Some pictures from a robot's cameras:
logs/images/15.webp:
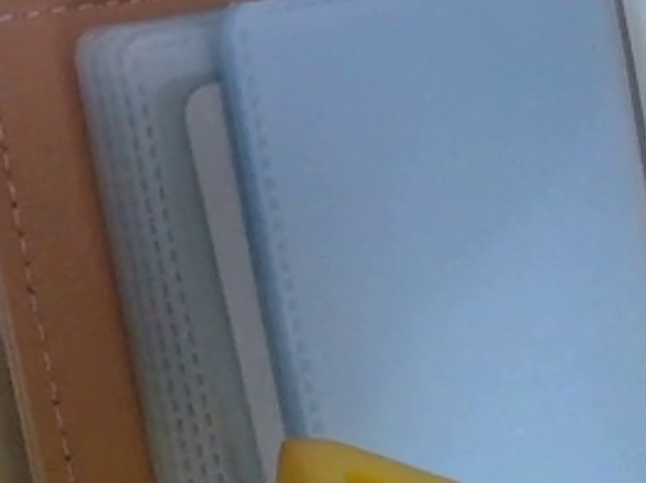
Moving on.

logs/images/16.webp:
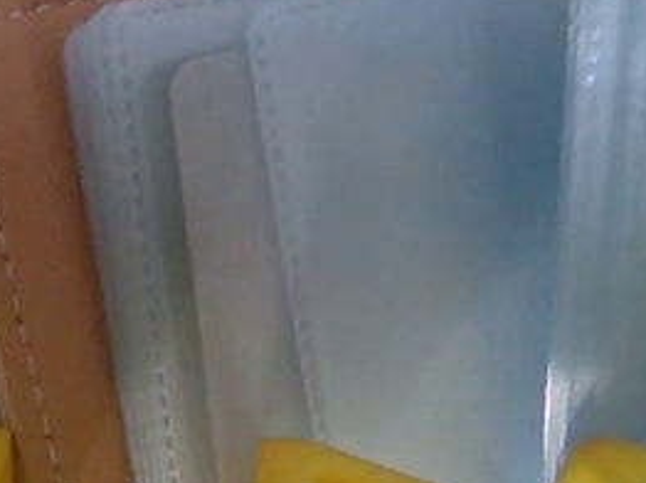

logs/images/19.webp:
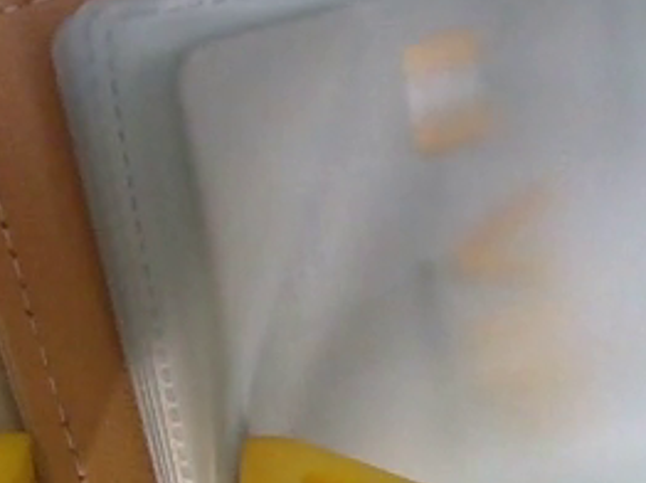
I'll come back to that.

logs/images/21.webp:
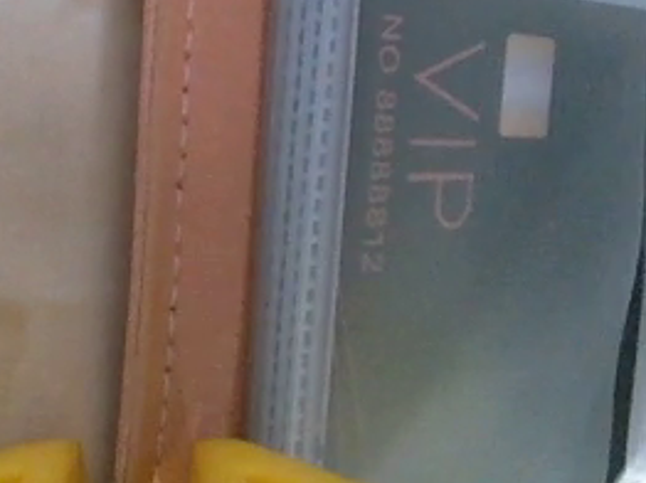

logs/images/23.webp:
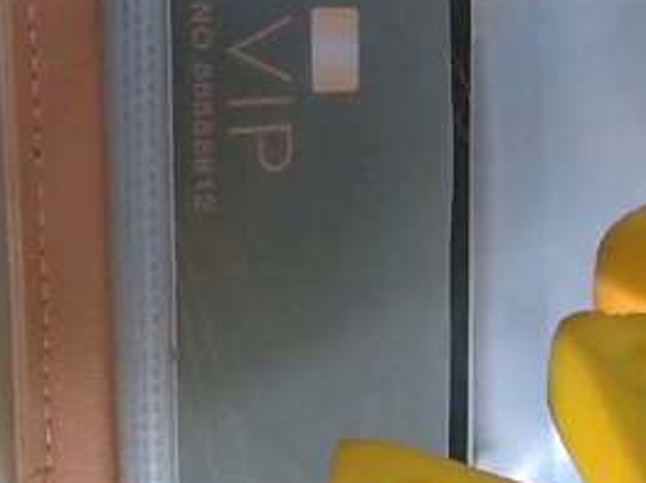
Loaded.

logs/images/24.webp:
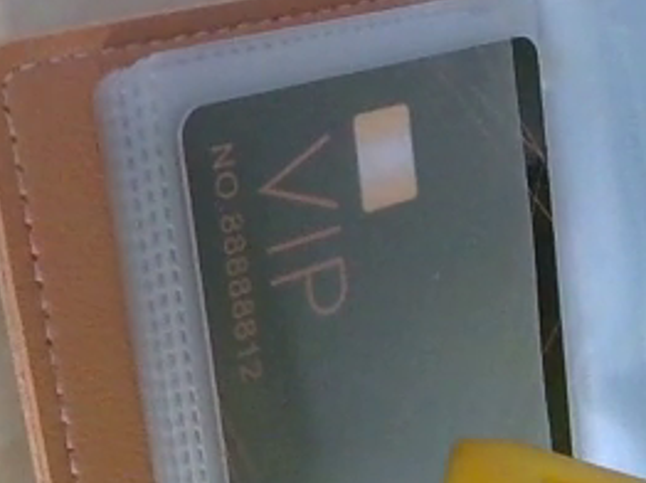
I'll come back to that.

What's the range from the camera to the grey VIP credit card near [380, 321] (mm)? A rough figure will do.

121 millimetres

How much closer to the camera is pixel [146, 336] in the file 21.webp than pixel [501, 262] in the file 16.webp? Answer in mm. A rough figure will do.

21 millimetres

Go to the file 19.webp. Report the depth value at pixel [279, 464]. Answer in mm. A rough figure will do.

87 millimetres

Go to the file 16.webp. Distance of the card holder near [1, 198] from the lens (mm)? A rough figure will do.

87 millimetres

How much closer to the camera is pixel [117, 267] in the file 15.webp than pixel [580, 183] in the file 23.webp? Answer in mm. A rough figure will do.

70 millimetres

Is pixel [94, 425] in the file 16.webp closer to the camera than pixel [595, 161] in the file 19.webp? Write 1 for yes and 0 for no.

1

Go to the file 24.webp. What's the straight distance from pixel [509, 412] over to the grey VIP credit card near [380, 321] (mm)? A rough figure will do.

26 millimetres

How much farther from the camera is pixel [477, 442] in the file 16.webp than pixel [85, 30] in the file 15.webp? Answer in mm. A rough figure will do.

20 millimetres

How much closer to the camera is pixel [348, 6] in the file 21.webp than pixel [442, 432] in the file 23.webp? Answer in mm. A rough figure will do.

59 millimetres

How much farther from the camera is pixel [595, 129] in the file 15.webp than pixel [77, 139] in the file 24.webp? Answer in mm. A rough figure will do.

23 millimetres

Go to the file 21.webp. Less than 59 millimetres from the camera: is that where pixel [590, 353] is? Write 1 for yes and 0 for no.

0

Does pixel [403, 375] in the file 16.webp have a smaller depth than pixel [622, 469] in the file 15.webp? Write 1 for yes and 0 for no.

1

